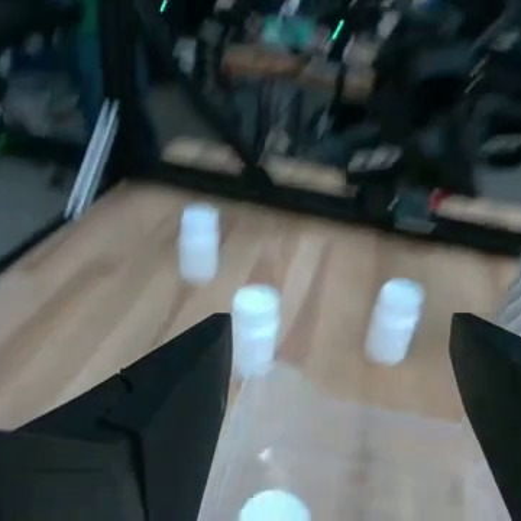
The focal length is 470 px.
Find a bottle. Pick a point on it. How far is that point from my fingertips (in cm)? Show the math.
Where the fingertips would meet: pixel (352, 340), depth ≈ 10.9 cm
Bottle: pixel (200, 236), depth ≈ 47.8 cm
Forward = object depth - fingertip depth = 47.8 - 10.9 = 36.9 cm
Right of the fingertips ≈ -11.8 cm
Down from the fingertips ≈ -4.2 cm
Straight-line distance = sqrt(forward^2 + right^2 + down^2) = sqrt(36.9^2 + (-11.8)^2 + (-4.2)^2) = 39.0 cm
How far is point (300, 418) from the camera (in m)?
0.377
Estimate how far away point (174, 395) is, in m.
0.068
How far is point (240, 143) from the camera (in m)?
0.637
